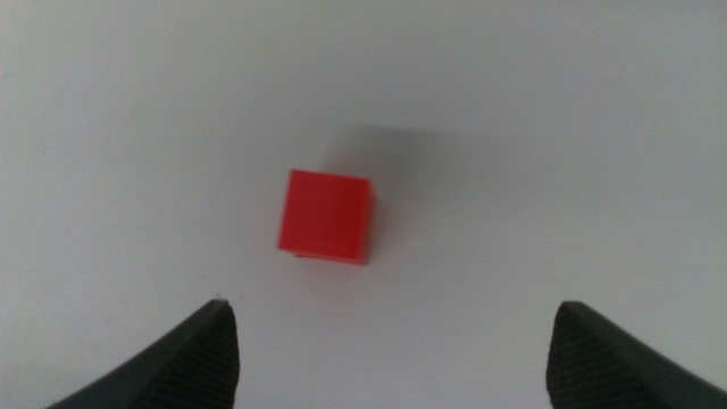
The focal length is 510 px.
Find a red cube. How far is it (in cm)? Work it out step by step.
Location: (326, 216)
Edge pixels: (322, 258), (334, 174)
Size in the image = sqrt((334 - 322)^2 + (258 - 174)^2) = 85 px
Real size ≈ 4.7 cm
Distance from the camera = focal length * real size / size in the image = 510 * 4.7 / 85 = 28.2 cm
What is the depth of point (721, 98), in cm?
34.8
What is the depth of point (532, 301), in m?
0.334
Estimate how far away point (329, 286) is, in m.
0.345
